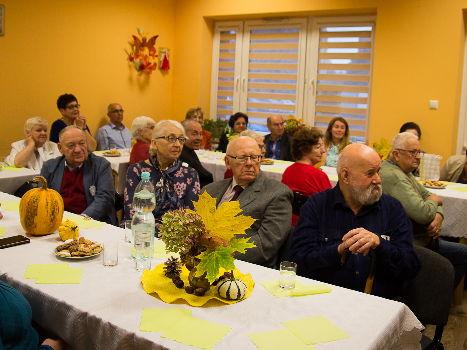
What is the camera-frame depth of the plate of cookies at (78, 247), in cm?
193.2
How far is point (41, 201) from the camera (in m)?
2.182
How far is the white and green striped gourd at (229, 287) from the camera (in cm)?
153.1
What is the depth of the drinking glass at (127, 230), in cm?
210.2
